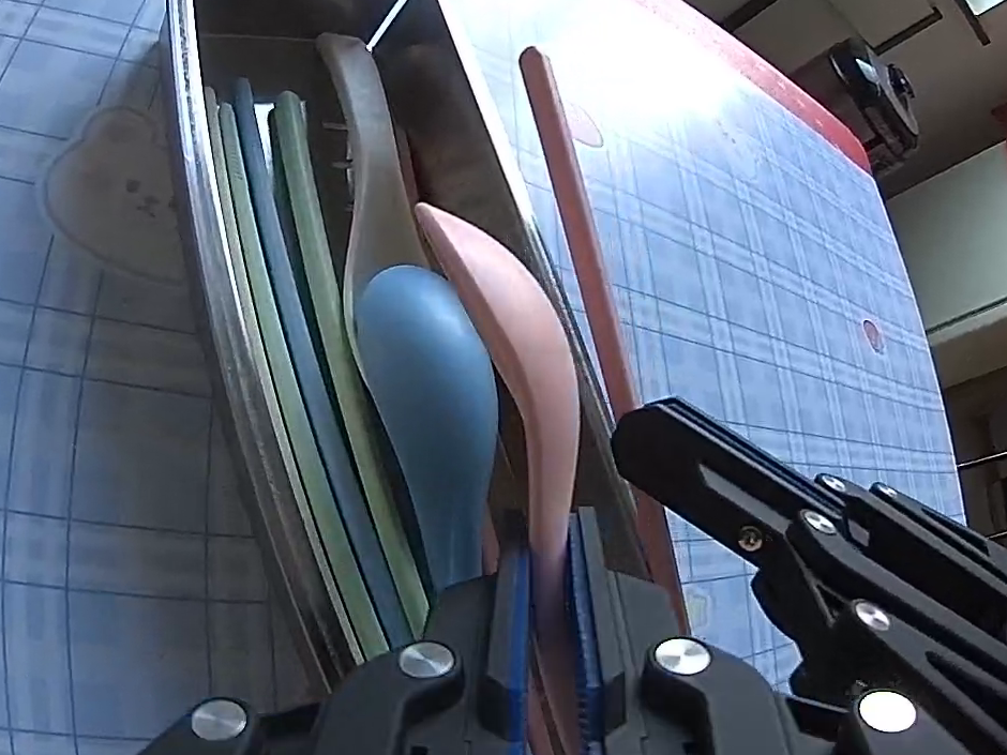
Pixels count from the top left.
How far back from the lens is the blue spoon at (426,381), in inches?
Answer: 6.2 inches.
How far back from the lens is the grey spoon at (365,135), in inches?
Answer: 7.1 inches.
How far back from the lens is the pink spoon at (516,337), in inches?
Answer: 4.5 inches.
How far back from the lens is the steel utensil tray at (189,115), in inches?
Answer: 4.9 inches.
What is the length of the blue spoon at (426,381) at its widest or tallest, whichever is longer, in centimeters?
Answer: 7.6 centimeters.
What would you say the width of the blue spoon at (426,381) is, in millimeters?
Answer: 29 millimeters.
